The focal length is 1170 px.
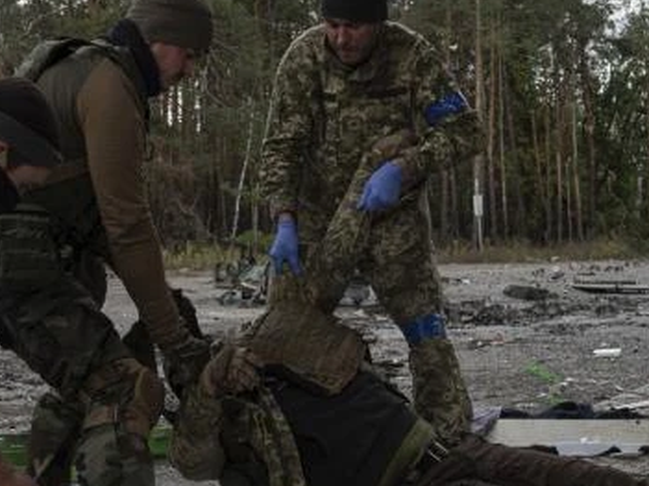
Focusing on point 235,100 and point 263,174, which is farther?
point 235,100

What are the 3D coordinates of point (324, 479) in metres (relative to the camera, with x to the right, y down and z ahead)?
(0.00, 0.68, 3.34)

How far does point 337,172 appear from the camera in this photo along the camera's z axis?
4.78 meters

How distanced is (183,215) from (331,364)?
79.2ft

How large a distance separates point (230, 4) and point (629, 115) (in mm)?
27821

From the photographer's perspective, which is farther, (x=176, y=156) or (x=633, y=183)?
(x=633, y=183)

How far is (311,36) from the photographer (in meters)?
4.80

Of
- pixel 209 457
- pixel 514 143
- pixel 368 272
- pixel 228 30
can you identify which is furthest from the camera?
pixel 514 143

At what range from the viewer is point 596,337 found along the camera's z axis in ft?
35.5

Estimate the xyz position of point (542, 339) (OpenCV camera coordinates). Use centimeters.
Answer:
(202, 89, 1065)

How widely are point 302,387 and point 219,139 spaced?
25.7 meters

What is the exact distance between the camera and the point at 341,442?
331cm

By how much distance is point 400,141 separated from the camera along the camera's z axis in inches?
181

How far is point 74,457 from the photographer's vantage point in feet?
11.8

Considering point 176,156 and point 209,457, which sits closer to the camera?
point 209,457

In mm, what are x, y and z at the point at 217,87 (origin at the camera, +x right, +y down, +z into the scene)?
(-2501, -3630, 28094)

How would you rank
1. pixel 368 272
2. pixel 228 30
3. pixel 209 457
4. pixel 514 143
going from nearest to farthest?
pixel 209 457 → pixel 368 272 → pixel 228 30 → pixel 514 143

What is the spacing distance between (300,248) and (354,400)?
146cm

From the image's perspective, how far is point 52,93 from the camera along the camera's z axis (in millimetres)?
3439

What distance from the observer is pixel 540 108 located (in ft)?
156

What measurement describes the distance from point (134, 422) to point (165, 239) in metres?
24.6

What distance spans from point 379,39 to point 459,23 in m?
33.0

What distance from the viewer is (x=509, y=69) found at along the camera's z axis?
143 feet
